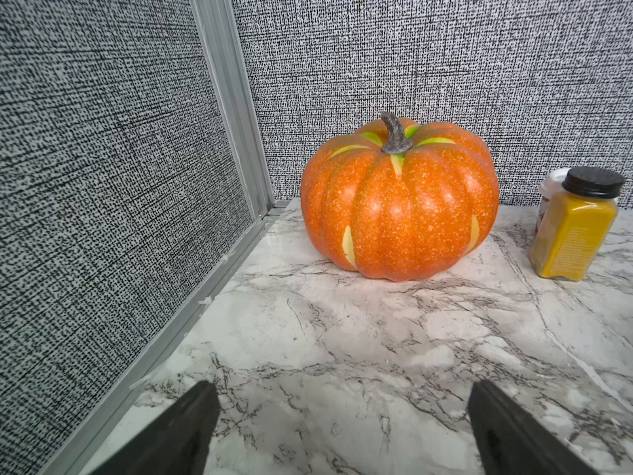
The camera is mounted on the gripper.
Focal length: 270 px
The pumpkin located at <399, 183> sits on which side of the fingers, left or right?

Hmm, right.

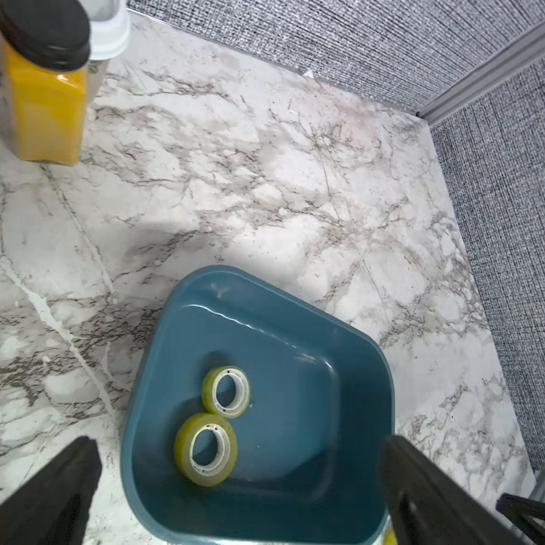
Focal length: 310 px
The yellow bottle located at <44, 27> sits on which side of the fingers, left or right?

Hmm, left.

